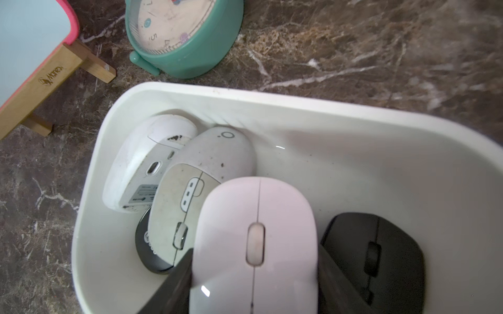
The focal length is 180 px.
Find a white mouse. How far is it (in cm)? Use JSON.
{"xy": [255, 256], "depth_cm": 7.4}
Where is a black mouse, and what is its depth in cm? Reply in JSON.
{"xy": [156, 265], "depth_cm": 15.2}
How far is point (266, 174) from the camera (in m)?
0.157
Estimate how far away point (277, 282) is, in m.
0.073
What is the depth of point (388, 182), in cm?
12.6
